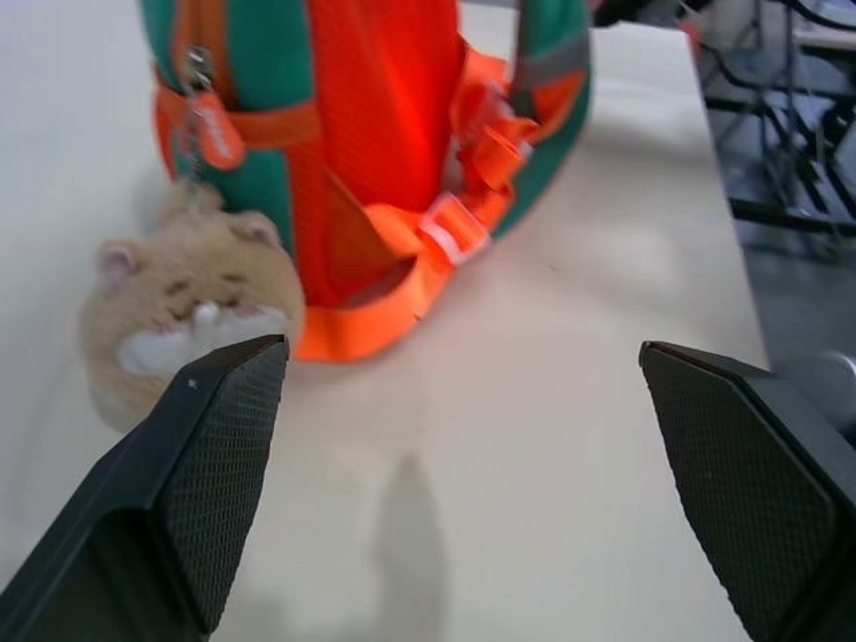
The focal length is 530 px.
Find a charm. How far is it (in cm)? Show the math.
Location: (186, 313)
Edge pixels: (81, 346), (279, 240)
Apparent span = √((279 - 81)² + (346 - 240)²) = 225 px
Actual span ≈ 7.3 cm
Depth = focal length × actual span / apparent span = 530 × 7.3 / 225 = 17.2 cm
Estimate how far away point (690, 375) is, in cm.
8.7
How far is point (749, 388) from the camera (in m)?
0.073
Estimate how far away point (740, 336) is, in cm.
28.1
